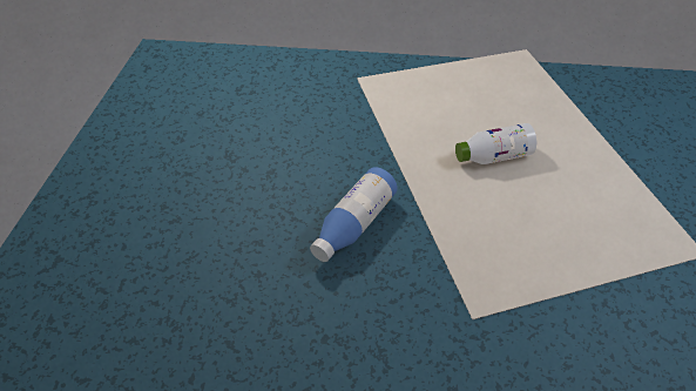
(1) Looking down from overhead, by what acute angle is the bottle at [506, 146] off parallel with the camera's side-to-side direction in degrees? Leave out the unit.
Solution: 14
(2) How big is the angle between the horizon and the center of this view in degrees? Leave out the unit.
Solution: 47
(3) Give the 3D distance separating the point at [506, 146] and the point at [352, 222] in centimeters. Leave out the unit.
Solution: 28
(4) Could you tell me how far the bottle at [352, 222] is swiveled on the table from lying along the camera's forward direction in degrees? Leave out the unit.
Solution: 36
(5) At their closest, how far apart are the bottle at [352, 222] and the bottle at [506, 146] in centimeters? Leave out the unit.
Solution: 12
